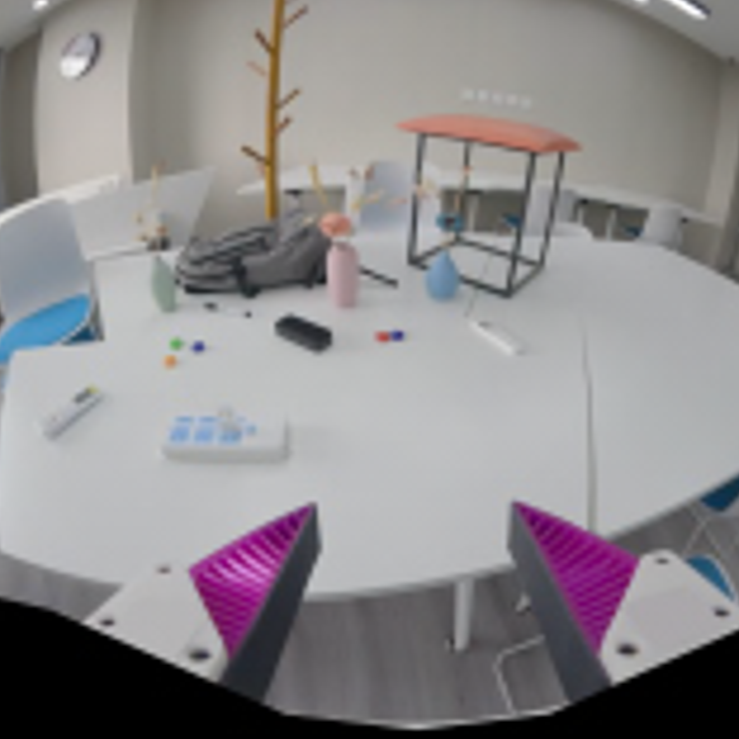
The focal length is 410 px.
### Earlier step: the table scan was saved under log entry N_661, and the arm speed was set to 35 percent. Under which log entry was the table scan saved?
The table scan was saved under log entry N_661.

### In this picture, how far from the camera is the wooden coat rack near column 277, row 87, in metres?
I'd estimate 1.281 metres.

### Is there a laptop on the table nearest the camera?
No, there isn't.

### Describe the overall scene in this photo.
A gripper with magenta ribbed pads faces a big white table in a room with pale walls and a wall clock. On the table are a grey backpack, several vases, a white power strip, a black case and some small colourful pieces. A frame with dark legs and a salmon-coloured top stands toward the back, and a branching wooden stand rises behind the backpack.

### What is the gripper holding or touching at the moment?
The gripper is open and isn't holding or touching anything.

